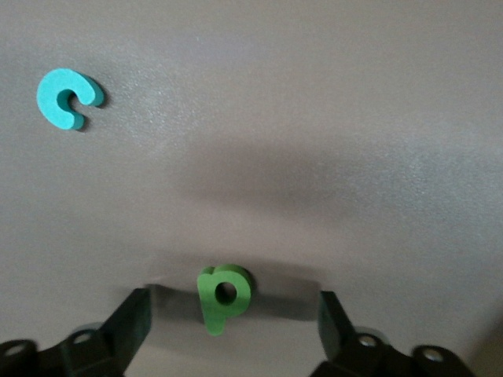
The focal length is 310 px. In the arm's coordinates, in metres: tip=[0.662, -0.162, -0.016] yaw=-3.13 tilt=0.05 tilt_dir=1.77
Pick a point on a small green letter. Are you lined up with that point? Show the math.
Small green letter: at (218, 305)
Going straight down, the gripper lands at: (234, 306)
Offset right in the image ≈ -0.006 m
Offset up in the image ≈ 0.011 m
Image right, in the arm's axes = (cos(yaw), sin(yaw)) = (cos(-3.13), sin(-3.13)) = (-1.000, -0.012)
Image up, in the arm's axes = (-sin(yaw), cos(yaw)) = (0.012, -1.000)
Move = offset right × image right + offset up × image up = -0.006 × (-1.000, -0.012) + 0.011 × (0.012, -1.000) = (0.006, -0.011) m
Target = tip + move = (0.662, -0.162) + (0.006, -0.011) = (0.668, -0.173) m
Distance to move = √(0.006² + (-0.011)²) = 0.013 m
Lined up (within 0.02 m)? 0.013 < 0.02, so yes
